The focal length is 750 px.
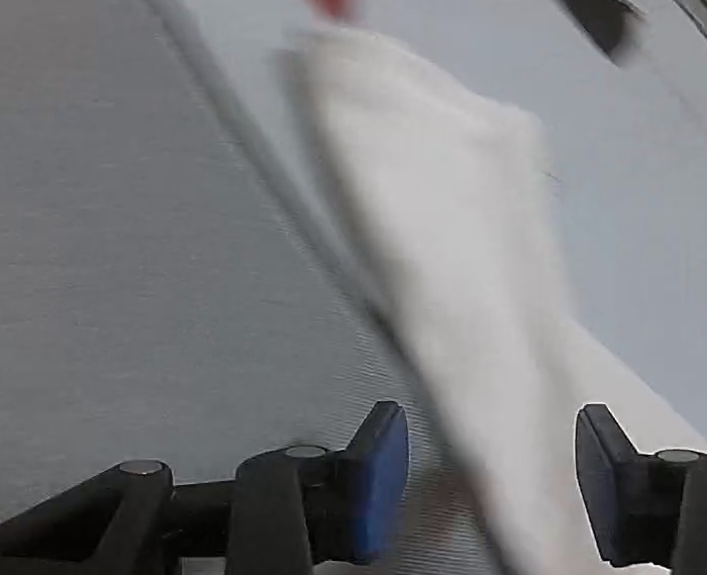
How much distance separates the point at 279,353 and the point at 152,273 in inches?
1.88

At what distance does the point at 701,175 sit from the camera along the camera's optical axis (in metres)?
0.370

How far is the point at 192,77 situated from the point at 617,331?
0.195 m

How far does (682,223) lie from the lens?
0.343 m

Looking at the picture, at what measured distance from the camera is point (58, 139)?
0.244 meters

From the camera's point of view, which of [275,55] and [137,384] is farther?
[275,55]

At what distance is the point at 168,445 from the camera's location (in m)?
0.210

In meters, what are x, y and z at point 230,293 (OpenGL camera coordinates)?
(-0.040, -0.002, -0.241)

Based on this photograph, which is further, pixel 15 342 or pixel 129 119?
pixel 129 119

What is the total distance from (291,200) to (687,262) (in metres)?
0.191

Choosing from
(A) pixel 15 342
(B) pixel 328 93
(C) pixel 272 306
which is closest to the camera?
(A) pixel 15 342

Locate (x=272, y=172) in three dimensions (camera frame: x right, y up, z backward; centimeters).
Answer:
(-3.0, 4.1, -26.8)

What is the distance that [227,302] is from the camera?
0.786 feet

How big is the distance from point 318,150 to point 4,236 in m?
0.119

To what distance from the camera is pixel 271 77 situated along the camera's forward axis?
287mm

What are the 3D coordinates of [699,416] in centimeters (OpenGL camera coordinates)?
(14.1, -5.5, -28.7)

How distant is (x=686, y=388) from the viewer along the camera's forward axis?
0.955 feet

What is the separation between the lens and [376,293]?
10.17 inches

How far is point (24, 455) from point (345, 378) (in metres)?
0.103

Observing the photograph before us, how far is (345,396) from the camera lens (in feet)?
0.779

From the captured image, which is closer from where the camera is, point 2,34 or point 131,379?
point 131,379

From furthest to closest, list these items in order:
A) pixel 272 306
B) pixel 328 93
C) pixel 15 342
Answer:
1. pixel 328 93
2. pixel 272 306
3. pixel 15 342

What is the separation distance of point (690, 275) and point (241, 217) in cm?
20.8
